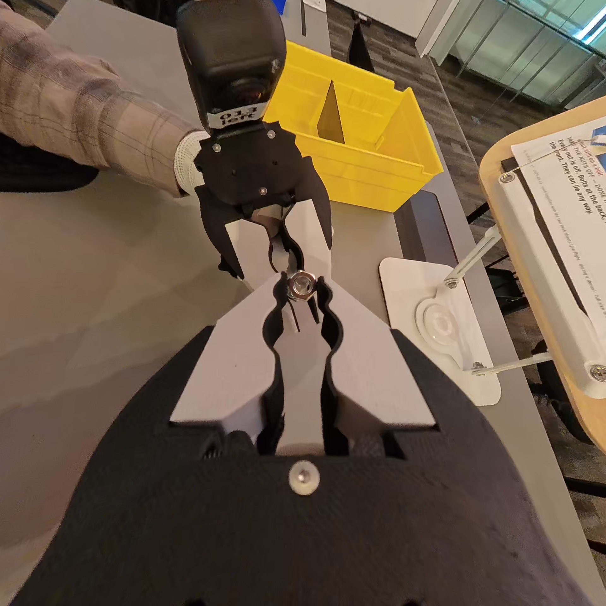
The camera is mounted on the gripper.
measured depth of pixel <473, 431>: 6.2 centimetres
estimated 3D distance, pixel <37, 431> to pixel <408, 248>: 50.1 centimetres
distance from camera to pixel <410, 171>: 36.9 centimetres
pixel <26, 36> depth from viewpoint: 21.2 centimetres
sensor-to-pixel <567, 514> distance: 32.5 centimetres
